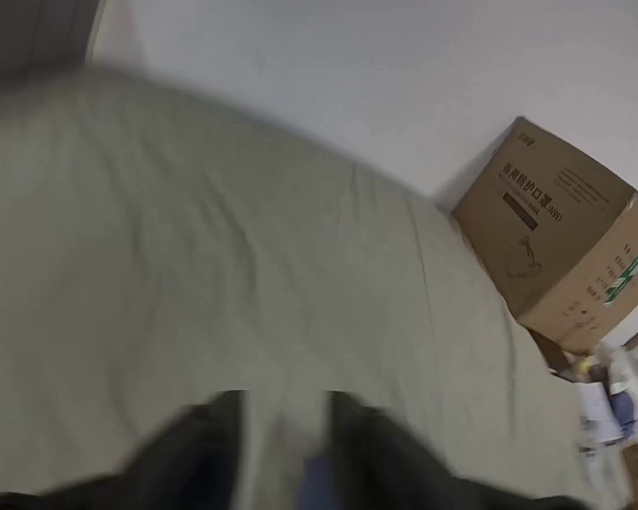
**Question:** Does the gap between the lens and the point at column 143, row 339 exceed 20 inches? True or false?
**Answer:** False.

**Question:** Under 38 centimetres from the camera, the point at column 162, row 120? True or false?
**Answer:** False.

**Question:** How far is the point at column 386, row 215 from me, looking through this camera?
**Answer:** Maybe 82.6 centimetres.

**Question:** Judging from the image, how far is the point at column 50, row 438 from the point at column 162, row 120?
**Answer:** Roughly 66.4 centimetres in a straight line.

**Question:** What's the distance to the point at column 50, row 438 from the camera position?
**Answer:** Maybe 15.7 centimetres.

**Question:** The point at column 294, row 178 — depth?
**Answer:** Somewhere near 71.4 centimetres.

